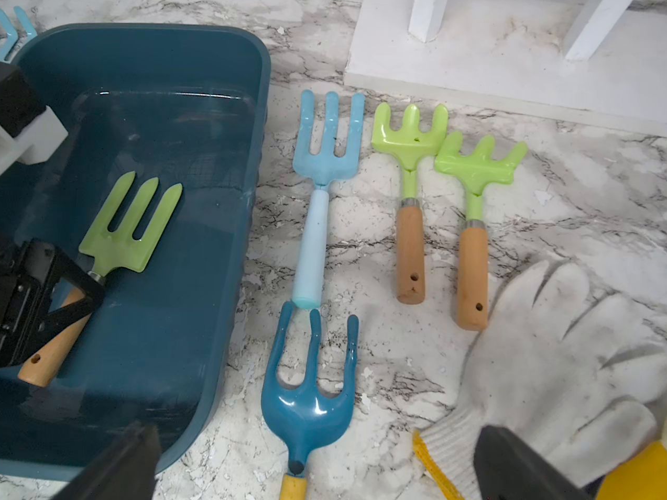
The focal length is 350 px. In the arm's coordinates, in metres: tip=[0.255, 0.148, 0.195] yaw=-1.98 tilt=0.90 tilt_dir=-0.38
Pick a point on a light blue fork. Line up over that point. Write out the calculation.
Light blue fork: at (326, 157)
Where the gripper would land: (316, 437)
Gap right in the image ≈ 0.010 m
Gap up in the image ≈ 0.232 m
Image right, in the arm's axes = (cos(yaw), sin(yaw)) = (cos(-1.98), sin(-1.98)) = (-0.398, -0.917)
Image up, in the arm's axes = (-sin(yaw), cos(yaw)) = (0.917, -0.398)
Move = gap right × image right + gap up × image up = 0.010 × (-0.398, -0.917) + 0.232 × (0.917, -0.398) = (0.209, -0.102) m
Goal = tip + move = (0.255, 0.148) + (0.209, -0.102) = (0.464, 0.046) m
Length of the move = √(0.209² + (-0.102)²) = 0.233 m
Lined up before moving (within 0.02 m)? 0.233 ≥ 0.02, so no
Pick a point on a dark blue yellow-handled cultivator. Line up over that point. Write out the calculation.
Dark blue yellow-handled cultivator: at (305, 406)
Where the gripper would land: (316, 437)
Gap right in the image ≈ -0.008 m
Gap up in the image ≈ 0.019 m
Image right, in the arm's axes = (cos(yaw), sin(yaw)) = (cos(-1.98), sin(-1.98)) = (-0.398, -0.917)
Image up, in the arm's axes = (-sin(yaw), cos(yaw)) = (0.917, -0.398)
Move = gap right × image right + gap up × image up = -0.008 × (-0.398, -0.917) + 0.019 × (0.917, -0.398) = (0.021, 0.000) m
Goal = tip + move = (0.255, 0.148) + (0.021, 0.000) = (0.276, 0.148) m
Length of the move = √(0.021² + 0.000²) = 0.021 m
Lined up before moving (within 0.02 m)? 0.021 ≥ 0.02, so no
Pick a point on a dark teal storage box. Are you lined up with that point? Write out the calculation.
Dark teal storage box: at (156, 320)
Where the gripper would land: (316, 437)
Gap right in the image ≈ -0.136 m
Gap up in the image ≈ 0.082 m
Image right, in the arm's axes = (cos(yaw), sin(yaw)) = (cos(-1.98), sin(-1.98)) = (-0.398, -0.917)
Image up, in the arm's axes = (-sin(yaw), cos(yaw)) = (0.917, -0.398)
Move = gap right × image right + gap up × image up = -0.136 × (-0.398, -0.917) + 0.082 × (0.917, -0.398) = (0.129, 0.092) m
Goal = tip + move = (0.255, 0.148) + (0.129, 0.092) = (0.384, 0.240) m
Length of the move = √(0.129² + 0.092²) = 0.158 m
Lined up (within 0.02 m)? 0.158 ≥ 0.02, so no
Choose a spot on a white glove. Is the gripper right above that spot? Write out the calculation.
White glove: at (565, 364)
Where the gripper would land: (316, 437)
Gap right in the image ≈ 0.187 m
Gap up in the image ≈ 0.048 m
Image right, in the arm's axes = (cos(yaw), sin(yaw)) = (cos(-1.98), sin(-1.98)) = (-0.398, -0.917)
Image up, in the arm's axes = (-sin(yaw), cos(yaw)) = (0.917, -0.398)
Move = gap right × image right + gap up × image up = 0.187 × (-0.398, -0.917) + 0.048 × (0.917, -0.398) = (-0.030, -0.191) m
Goal = tip + move = (0.255, 0.148) + (-0.030, -0.191) = (0.225, -0.043) m
Length of the move = √((-0.030)² + (-0.191)²) = 0.193 m
Lined up (within 0.02 m)? 0.193 ≥ 0.02, so no
